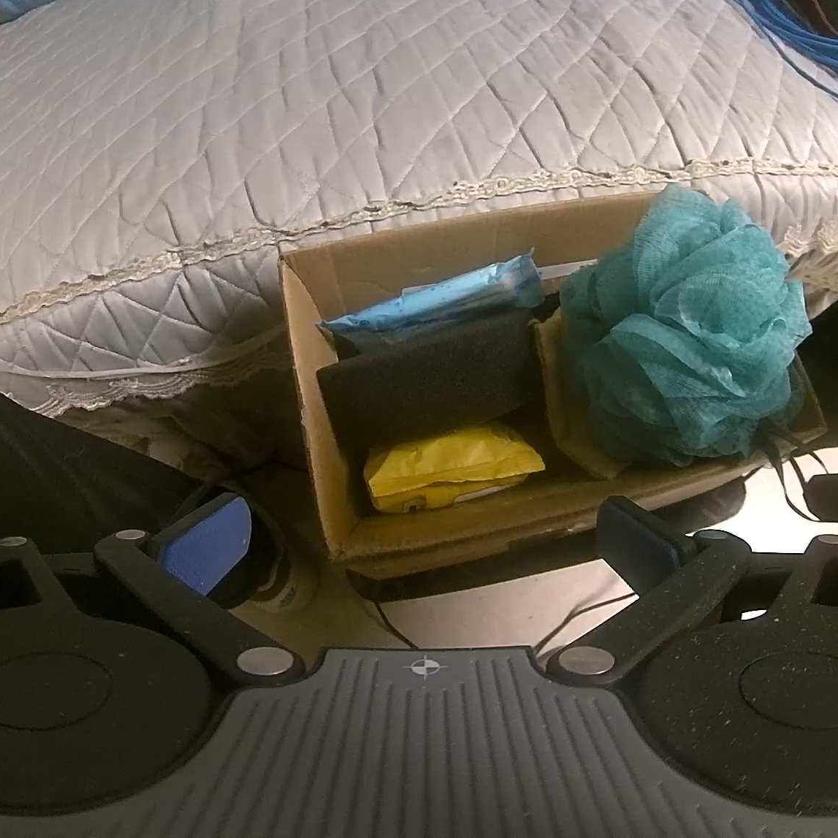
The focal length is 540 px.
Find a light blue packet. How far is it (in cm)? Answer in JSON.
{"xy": [436, 305], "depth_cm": 27.9}
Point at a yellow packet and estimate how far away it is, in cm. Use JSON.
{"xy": [450, 465], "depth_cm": 25.6}
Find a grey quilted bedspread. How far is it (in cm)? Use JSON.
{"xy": [355, 93], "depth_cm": 34.9}
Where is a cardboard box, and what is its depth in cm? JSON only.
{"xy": [302, 356], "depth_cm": 25.2}
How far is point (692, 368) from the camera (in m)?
0.19
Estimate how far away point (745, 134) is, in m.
0.36
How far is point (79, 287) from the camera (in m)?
0.29
